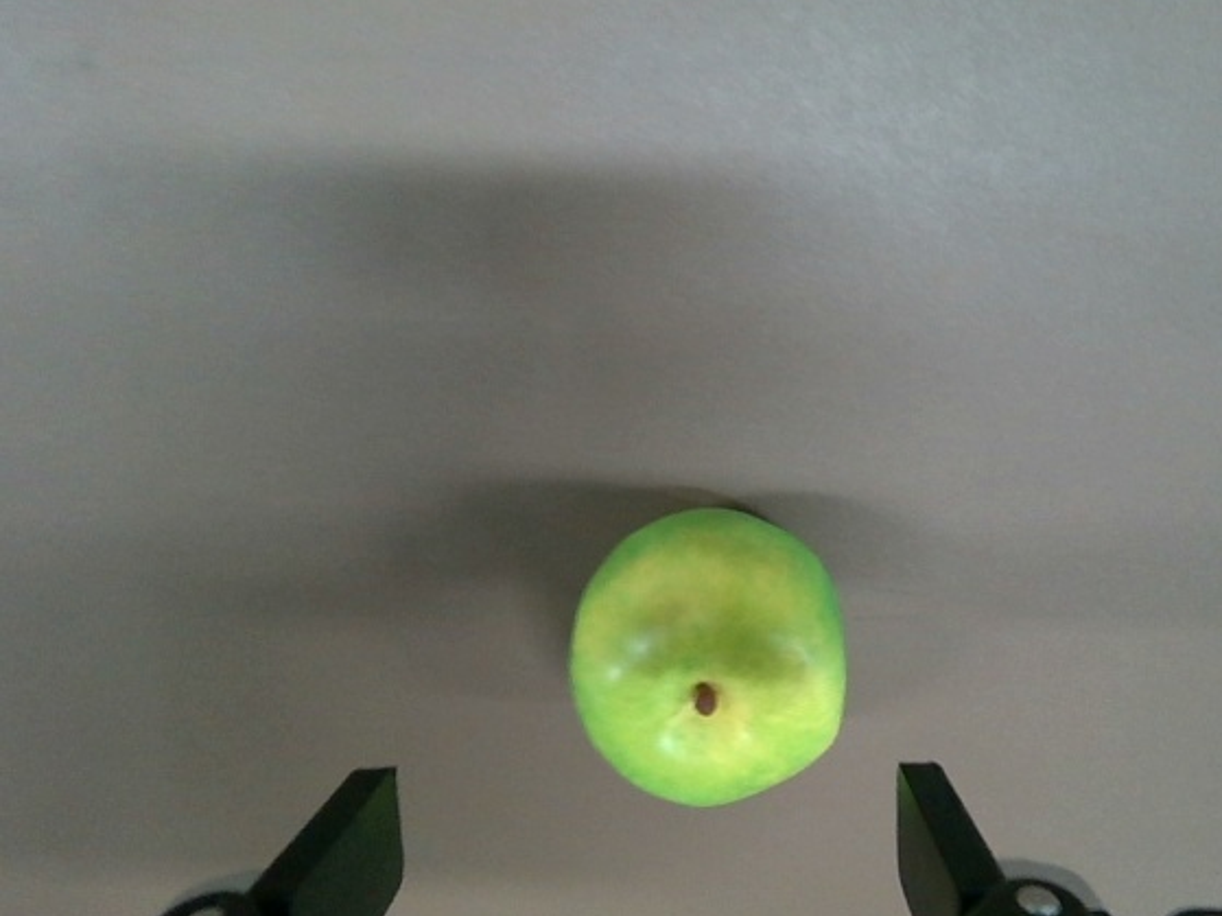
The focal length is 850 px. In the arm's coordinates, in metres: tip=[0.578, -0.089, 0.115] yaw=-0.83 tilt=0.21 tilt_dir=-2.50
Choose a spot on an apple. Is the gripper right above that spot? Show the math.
Apple: at (709, 659)
Spot straight below the gripper: (663, 643)
Gap right in the picture: about 0.011 m
Gap up in the picture: about -0.004 m
Picture right, in the arm's axes = (cos(yaw), sin(yaw)) = (cos(-0.83), sin(-0.83)) = (0.675, -0.738)
Picture up, in the arm's axes = (-sin(yaw), cos(yaw)) = (0.738, 0.675)
Move = gap right * picture right + gap up * picture up = 0.011 * (0.675, -0.738) + (-0.004) * (0.738, 0.675) = (0.004, -0.011) m
Goal = tip + move = (0.578, -0.089) + (0.004, -0.011) = (0.582, -0.100) m
Length of the move = sqrt(0.004^2 + (-0.011)^2) = 0.012 m
Lined up (within 0.02 m)? 0.012 < 0.02, so yes
